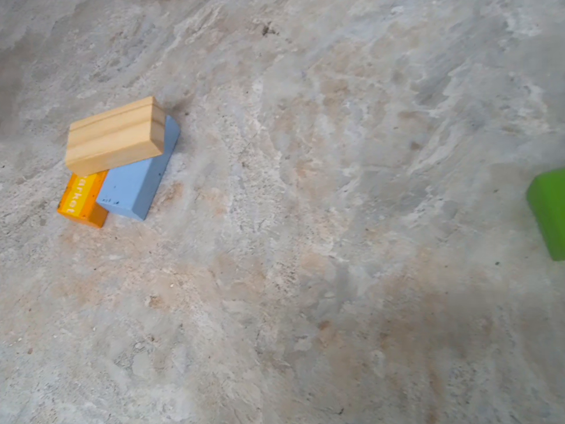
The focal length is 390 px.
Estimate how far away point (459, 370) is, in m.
0.158
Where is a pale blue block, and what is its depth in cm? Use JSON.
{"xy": [131, 182], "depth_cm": 23.1}
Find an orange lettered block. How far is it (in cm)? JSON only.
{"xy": [77, 207], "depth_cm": 24.2}
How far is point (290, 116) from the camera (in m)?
0.225
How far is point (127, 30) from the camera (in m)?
0.303
